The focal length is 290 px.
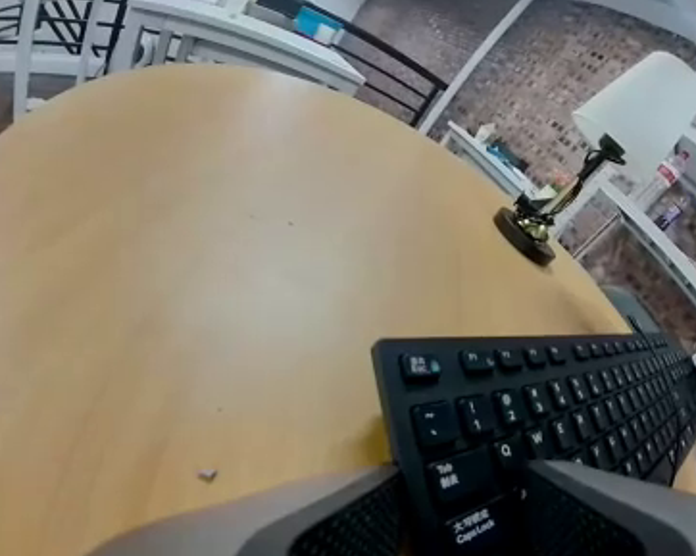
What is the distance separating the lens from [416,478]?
0.086m

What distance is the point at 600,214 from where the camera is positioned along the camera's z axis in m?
1.351

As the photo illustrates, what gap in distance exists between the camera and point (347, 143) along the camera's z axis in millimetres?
382

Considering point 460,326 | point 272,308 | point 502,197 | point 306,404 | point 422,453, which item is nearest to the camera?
point 422,453

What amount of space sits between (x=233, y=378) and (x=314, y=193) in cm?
17.2

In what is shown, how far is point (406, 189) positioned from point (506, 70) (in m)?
2.776

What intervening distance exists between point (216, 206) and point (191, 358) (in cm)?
10.6

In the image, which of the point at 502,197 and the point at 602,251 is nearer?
the point at 502,197

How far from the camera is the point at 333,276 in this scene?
0.180 metres

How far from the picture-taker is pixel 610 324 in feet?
1.285

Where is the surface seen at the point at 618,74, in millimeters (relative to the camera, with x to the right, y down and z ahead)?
(1675, -1558, 1246)

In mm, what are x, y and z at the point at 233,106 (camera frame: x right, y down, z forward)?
(-136, -188, 320)

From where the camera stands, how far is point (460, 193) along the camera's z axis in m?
0.465

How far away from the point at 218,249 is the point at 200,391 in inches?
3.18

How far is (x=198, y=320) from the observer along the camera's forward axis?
126 millimetres

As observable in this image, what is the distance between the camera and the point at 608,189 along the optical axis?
87.6 cm

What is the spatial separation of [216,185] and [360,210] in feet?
0.374

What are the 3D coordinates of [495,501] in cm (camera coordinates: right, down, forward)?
(4.8, 8.3, 7.8)

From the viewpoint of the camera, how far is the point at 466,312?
0.208 m

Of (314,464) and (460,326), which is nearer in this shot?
(314,464)

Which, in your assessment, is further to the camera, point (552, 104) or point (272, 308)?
point (552, 104)

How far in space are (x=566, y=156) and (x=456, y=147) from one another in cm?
84.8

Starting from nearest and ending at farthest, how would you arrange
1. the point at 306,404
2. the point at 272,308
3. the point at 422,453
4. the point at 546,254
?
the point at 422,453 < the point at 306,404 < the point at 272,308 < the point at 546,254
